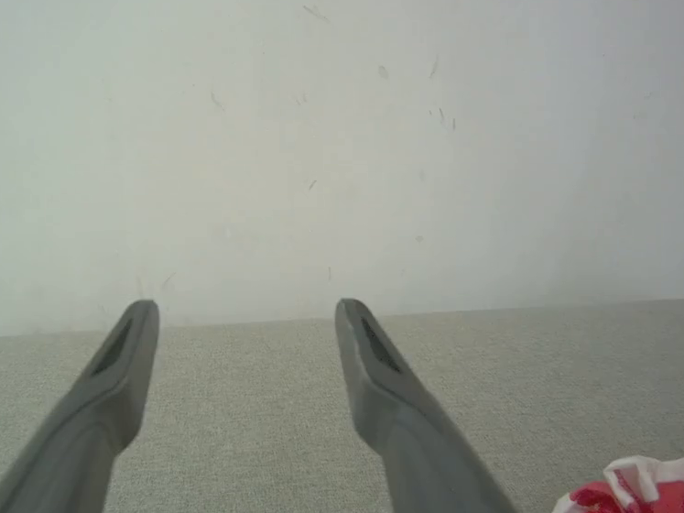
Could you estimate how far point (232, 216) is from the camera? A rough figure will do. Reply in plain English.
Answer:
The range from the camera to point (232, 216) is 23 in.
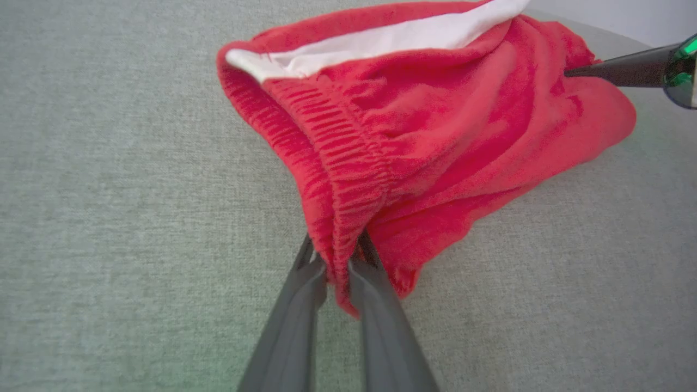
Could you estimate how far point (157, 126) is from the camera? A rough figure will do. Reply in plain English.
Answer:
The range from the camera to point (157, 126) is 5 in.
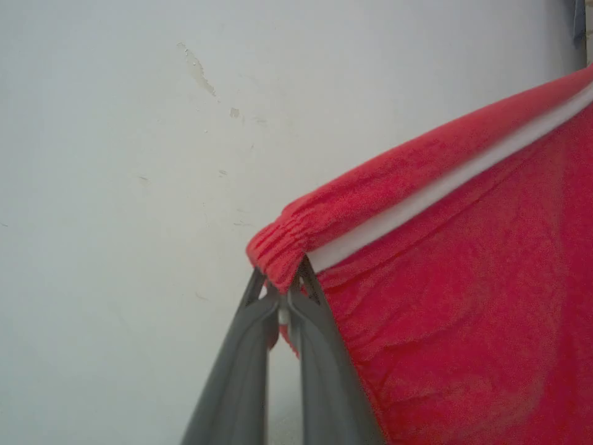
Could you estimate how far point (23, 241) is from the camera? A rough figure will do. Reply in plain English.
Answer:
The range from the camera to point (23, 241) is 16 in.
